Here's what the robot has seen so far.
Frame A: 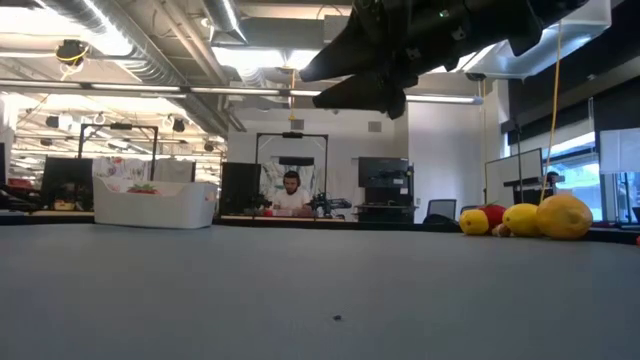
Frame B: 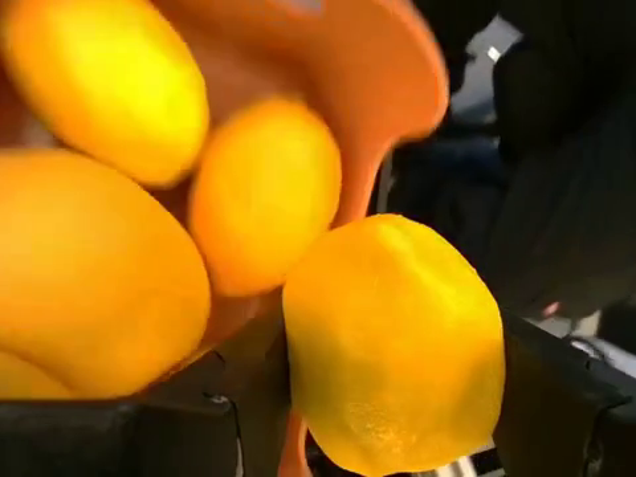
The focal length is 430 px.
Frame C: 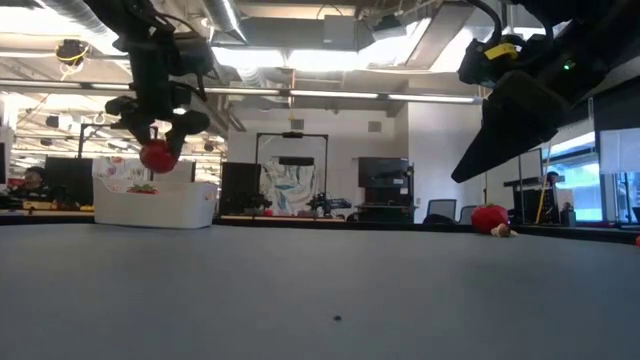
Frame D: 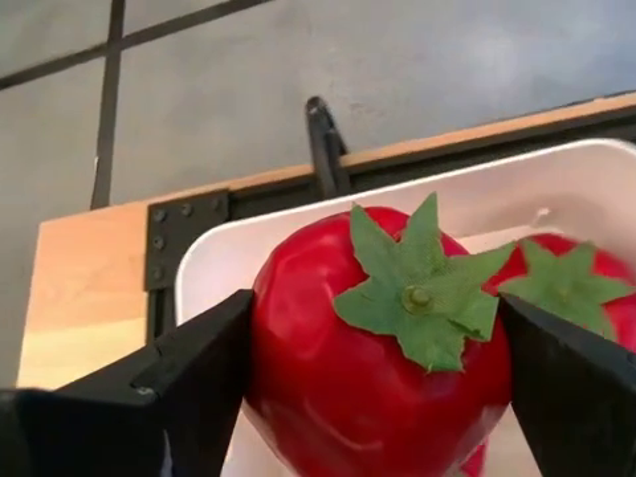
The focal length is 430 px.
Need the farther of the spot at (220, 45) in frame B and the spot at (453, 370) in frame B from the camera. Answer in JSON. {"result": "spot at (220, 45) in frame B"}
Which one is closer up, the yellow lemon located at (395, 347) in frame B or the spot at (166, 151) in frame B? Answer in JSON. {"result": "yellow lemon located at (395, 347) in frame B"}
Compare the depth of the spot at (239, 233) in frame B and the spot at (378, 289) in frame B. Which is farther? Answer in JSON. {"result": "spot at (239, 233) in frame B"}
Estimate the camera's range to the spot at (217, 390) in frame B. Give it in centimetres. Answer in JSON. {"result_cm": 6.2}
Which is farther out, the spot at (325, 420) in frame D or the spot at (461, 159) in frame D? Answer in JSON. {"result": "spot at (461, 159) in frame D"}
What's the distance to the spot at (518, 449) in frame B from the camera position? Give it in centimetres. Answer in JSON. {"result_cm": 6.6}
